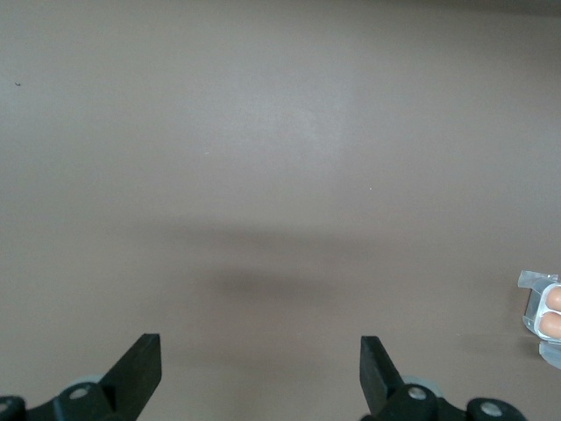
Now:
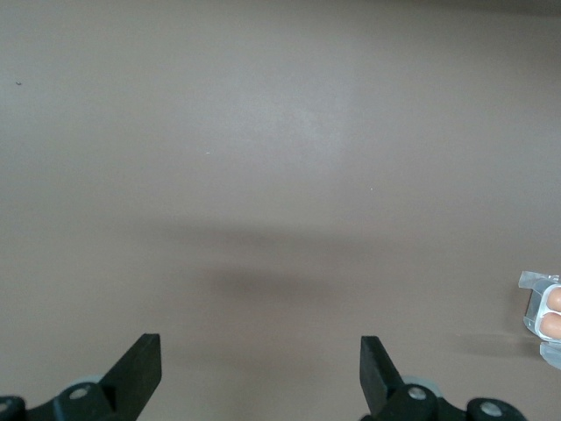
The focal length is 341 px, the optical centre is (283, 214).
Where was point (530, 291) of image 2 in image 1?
[529, 291]
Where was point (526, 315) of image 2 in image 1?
[525, 314]
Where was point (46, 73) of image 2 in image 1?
[46, 73]
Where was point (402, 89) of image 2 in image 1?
[401, 88]
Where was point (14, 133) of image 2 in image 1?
[13, 134]
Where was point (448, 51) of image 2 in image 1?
[447, 51]
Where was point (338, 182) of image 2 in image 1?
[337, 182]
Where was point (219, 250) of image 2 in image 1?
[219, 250]
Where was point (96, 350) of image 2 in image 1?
[96, 350]
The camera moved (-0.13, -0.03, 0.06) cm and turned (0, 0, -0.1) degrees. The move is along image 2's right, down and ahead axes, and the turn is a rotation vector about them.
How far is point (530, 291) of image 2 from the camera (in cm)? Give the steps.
Match in image 1: (529, 291)
Lens distortion: small
With the camera's turn undone = (529, 291) rotated by (0, 0, 0.1) degrees = (529, 291)
Parallax in x = 529 - 530 = -1 px, too small to triangulate
Depth by eye ≈ 59.3 cm
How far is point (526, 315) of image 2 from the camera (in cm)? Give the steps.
Match in image 1: (525, 314)
Lens distortion: small
With the camera's turn undone = (525, 314) rotated by (0, 0, 0.1) degrees = (525, 314)
Parallax in x = 525 - 526 = -1 px, too small to triangulate
Depth by eye ≈ 59.9 cm
